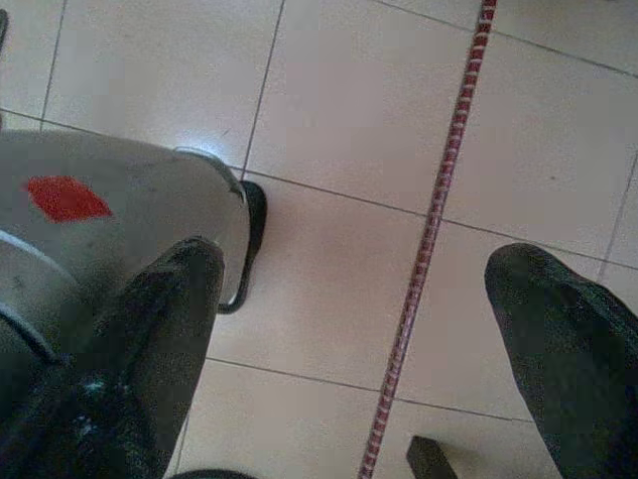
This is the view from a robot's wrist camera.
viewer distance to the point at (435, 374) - 65.7 cm.
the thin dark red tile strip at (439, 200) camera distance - 62.2 cm.
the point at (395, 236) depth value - 63.1 cm.
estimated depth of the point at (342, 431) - 65.8 cm.
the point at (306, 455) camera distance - 65.6 cm.
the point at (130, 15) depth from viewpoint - 56.1 cm.
